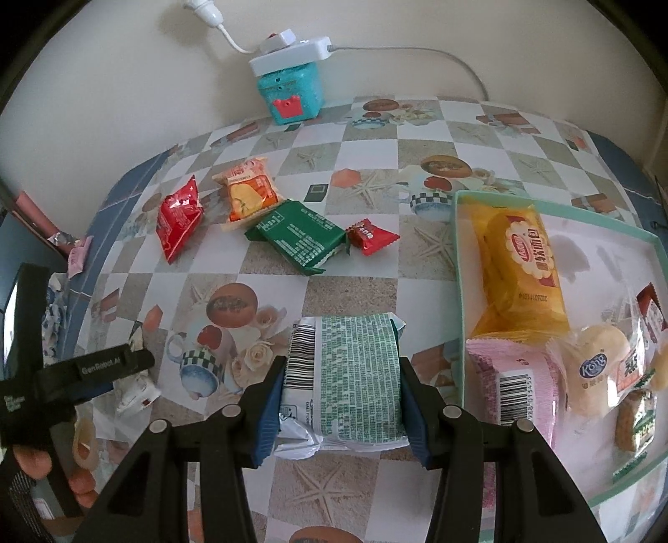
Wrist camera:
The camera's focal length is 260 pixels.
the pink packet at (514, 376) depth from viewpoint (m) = 0.10
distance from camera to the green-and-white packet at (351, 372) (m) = 0.10
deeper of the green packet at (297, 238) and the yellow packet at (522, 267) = green packet
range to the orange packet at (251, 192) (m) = 0.21
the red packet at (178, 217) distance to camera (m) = 0.22
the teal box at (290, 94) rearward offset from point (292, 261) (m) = 0.10
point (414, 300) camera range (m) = 0.17
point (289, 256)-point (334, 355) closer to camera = point (334, 355)
